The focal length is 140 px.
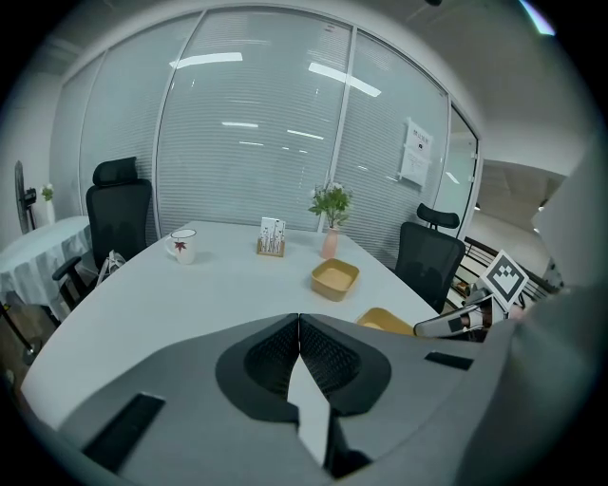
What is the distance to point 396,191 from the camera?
93.5 centimetres

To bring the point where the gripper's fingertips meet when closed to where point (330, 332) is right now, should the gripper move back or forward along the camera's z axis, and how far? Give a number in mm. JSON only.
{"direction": "back", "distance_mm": 34}

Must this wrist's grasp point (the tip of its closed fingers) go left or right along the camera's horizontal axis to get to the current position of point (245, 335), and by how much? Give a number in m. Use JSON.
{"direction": "left", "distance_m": 0.040}

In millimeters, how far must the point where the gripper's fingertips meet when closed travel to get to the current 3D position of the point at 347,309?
270

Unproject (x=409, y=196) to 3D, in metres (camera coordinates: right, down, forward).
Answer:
(0.875, -0.389, 0.970)

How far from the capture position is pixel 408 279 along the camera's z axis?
0.876 m

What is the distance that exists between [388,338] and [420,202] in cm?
142.5

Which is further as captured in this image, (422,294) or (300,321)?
(422,294)

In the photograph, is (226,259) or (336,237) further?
(336,237)

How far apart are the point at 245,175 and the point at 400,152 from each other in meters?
1.070

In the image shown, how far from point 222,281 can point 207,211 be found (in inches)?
24.46

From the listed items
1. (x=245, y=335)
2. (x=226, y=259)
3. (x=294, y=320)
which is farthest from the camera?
(x=226, y=259)

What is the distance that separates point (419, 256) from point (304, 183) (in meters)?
0.941

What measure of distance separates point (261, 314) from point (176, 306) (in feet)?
0.633

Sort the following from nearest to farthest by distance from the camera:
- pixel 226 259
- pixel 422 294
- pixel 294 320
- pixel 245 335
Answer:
pixel 245 335, pixel 294 320, pixel 226 259, pixel 422 294

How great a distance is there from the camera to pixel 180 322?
0.208 metres

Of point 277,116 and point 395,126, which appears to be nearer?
point 277,116

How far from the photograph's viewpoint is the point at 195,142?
593mm

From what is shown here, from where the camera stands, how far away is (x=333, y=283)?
42.7cm

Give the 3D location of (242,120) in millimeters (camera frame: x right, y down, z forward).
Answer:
(-321, -674, 601)

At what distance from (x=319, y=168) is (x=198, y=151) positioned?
2.335 ft

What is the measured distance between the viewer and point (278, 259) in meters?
0.515

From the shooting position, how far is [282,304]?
0.321 metres

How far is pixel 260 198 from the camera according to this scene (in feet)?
2.616

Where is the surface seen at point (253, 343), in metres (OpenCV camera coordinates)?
(-0.025, 0.051, 0.063)

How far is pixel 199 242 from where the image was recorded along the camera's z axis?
52.1cm

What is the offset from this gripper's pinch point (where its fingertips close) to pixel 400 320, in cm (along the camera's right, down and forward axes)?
(16.0, 7.7, 8.9)
